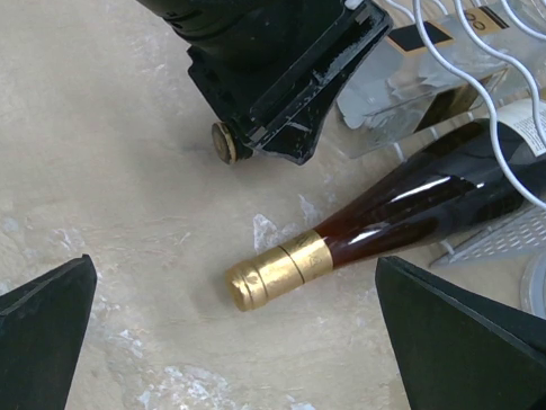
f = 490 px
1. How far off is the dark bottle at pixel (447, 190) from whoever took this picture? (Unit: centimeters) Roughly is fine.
32 cm
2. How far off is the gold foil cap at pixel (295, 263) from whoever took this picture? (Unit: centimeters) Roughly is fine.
30 cm
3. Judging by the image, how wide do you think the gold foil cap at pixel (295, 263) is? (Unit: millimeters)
26 mm
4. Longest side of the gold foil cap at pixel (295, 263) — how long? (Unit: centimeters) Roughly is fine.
7 cm
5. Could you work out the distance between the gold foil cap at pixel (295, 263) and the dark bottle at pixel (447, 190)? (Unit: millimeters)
114 mm
